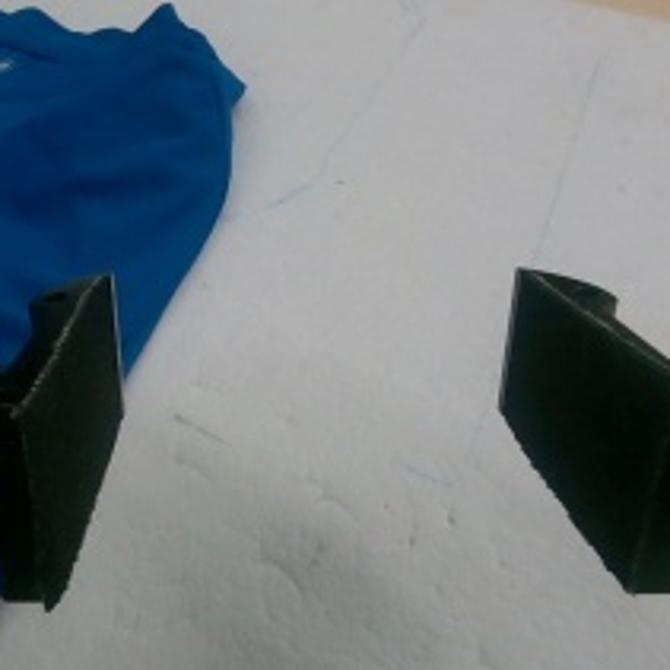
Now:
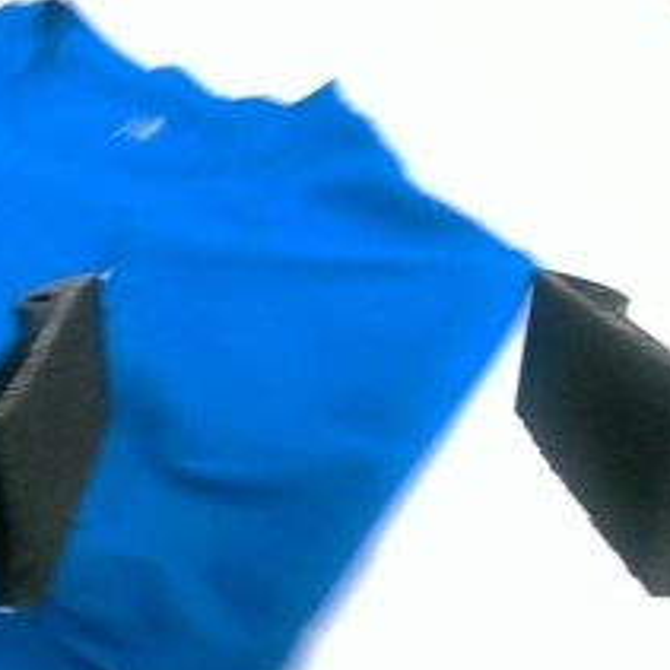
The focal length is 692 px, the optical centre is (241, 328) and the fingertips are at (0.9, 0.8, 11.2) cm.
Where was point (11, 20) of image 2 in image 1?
out of view
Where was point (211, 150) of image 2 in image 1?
[66, 74]
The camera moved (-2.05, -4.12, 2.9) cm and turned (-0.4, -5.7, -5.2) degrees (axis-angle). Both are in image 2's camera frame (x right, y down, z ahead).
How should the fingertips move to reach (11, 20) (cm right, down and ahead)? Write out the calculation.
Same point in image 1: out of view, so can't triangulate
Estimated depth: about 27.2 cm
Right of the camera = (x - centre x) * depth / focal length = (11 - 241) * 27.2 / 692 = -9.0 cm
Down from the camera = (y - centre y) * depth / focal length = (20 - 328) * 27.2 / 692 = -12.1 cm
Offset = (right, down, depth) - fingertips = (-9.0, -12.1, 27.2) - (0.9, 0.8, 11.2) = (-9.9, -12.9, 16.0) cm
If I closed now, would that point be between the fingertips? no
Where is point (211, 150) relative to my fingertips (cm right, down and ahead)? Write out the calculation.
Same point in image 1: (66, 74)
Lens distortion: small
With the camera's turn undone = (66, 74) rotated by (0.4, 5.7, 5.2) degrees = (161, 62)
Disparity in y = 62 - 150 = -88 px
Pixels from centre = 62 - 328 = -266 px
Depth = (focal length * move down - pixels from centre * move ahead) / disparity = (692 * (-4.12) - (-266) * 2.9) / (-88) = (-2851.04 - (-771.4)) / (-88) = -2079.64 / (-88) = 23.6 cm
Right of the camera = (x - centre x) * depth / focal length = (211 - 241) * 23.6 / 692 = -1.0 cm
Down from the camera = (y - centre y) * depth / focal length = (150 - 328) * 23.6 / 692 = -6.1 cm
Offset = (right, down, depth) - fingertips = (-1.0, -6.1, 23.6) - (0.9, 0.8, 11.2) = (-1.9, -6.9, 12.4) cm
If I closed now, would that point be between the fingertips? no
